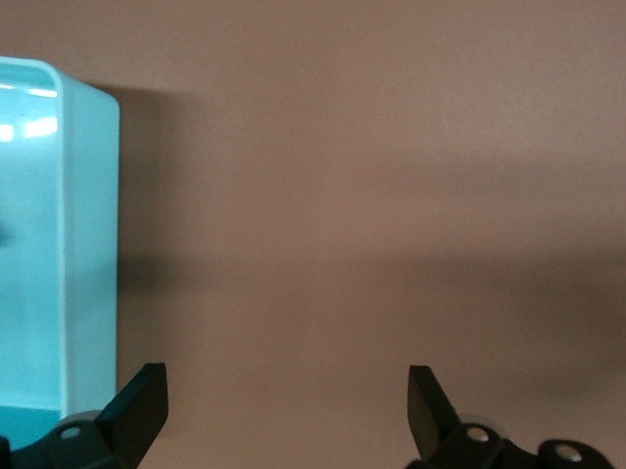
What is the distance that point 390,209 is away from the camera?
1.192 feet

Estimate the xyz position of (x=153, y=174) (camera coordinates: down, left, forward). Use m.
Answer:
(-0.051, 0.136, 0.349)

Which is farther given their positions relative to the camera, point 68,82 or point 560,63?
point 560,63

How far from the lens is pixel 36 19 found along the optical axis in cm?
31.9

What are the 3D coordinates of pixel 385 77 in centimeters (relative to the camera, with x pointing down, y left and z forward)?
(-13.0, -6.0, 33.8)

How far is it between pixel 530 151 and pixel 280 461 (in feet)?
1.26

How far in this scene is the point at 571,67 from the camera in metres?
0.34

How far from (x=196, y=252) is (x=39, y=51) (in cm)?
20.4

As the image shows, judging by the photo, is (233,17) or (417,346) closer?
(233,17)

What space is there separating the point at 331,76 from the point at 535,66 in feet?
0.56

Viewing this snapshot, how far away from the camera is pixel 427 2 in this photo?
32.5 cm

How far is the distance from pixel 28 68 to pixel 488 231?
1.198 ft

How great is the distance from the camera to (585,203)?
1.202ft

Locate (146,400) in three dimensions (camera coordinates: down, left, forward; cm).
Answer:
(5.4, 5.4, 13.3)

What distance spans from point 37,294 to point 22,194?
9.1 centimetres

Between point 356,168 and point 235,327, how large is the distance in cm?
18.5

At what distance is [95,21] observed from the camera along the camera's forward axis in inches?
12.63

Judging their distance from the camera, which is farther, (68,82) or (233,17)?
(233,17)

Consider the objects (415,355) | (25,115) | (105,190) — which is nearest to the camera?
(105,190)

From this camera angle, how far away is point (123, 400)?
0.12 metres

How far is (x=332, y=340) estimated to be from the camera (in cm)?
39.1

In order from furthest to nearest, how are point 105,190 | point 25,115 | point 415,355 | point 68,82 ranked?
point 415,355, point 25,115, point 105,190, point 68,82

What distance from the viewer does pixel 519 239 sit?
14.68 inches
